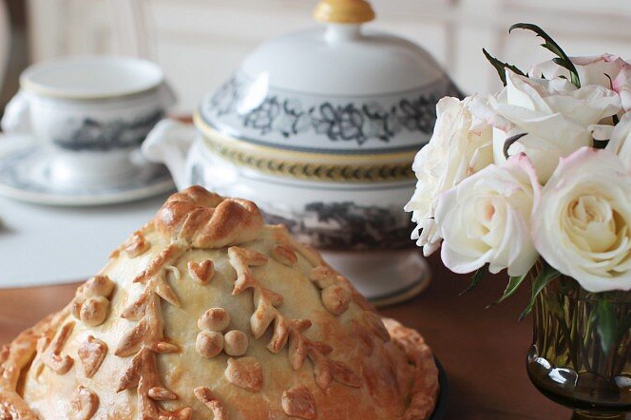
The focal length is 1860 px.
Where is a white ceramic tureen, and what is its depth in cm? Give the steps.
Position in the image: (321, 142)
Edge pixels: (246, 57), (425, 283)
Apparent span = sqrt((425 - 246)^2 + (283 - 57)^2) = 288 px
Real span: about 21.0 cm
Distance = focal length * real span / apparent span = 1860 * 21.0 / 288 = 135.6 cm
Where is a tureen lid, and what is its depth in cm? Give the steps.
Position in the image: (330, 88)
Edge pixels: (202, 104), (447, 76)
Apparent span = sqrt((447 - 202)^2 + (104 - 76)^2) = 247 px
Real span: about 18.0 cm
Distance = focal length * real span / apparent span = 1860 * 18.0 / 247 = 135.5 cm
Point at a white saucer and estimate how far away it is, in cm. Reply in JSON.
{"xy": [40, 190], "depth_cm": 155.9}
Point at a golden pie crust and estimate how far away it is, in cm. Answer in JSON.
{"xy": [213, 362], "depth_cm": 110.9}
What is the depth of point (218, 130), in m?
1.38
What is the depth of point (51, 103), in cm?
154.6
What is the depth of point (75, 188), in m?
1.57
